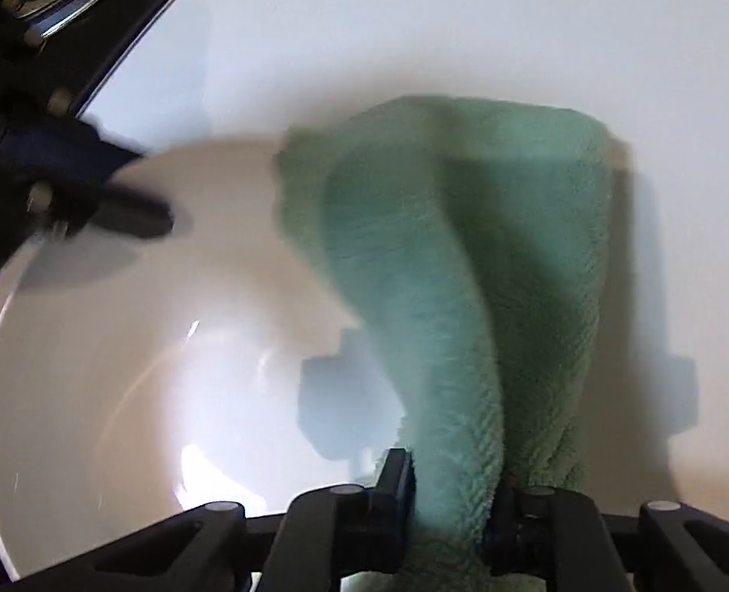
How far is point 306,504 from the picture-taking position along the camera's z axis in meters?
0.089

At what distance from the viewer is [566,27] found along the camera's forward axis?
253 mm

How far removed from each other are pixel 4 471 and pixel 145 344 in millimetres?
83

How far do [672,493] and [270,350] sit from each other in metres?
0.167

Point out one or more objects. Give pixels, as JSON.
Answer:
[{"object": "fluffy mint-green microfibre cloth", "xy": [459, 291]}]

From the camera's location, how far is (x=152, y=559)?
74mm

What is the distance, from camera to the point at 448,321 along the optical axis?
12.4 cm

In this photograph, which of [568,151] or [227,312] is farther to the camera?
[227,312]

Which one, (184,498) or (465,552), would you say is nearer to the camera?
(465,552)

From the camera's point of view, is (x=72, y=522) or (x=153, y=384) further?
(x=153, y=384)

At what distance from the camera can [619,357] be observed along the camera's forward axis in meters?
0.199

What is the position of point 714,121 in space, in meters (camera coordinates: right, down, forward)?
(0.159, -0.086, 0.219)

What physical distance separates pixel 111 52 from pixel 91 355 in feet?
0.695

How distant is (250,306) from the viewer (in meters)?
0.230

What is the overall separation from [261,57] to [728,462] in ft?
0.972

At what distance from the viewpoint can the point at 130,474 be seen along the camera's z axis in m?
0.220

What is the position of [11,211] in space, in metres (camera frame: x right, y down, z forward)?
(-0.105, -0.027, 0.143)

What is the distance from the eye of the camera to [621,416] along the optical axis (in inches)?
7.55
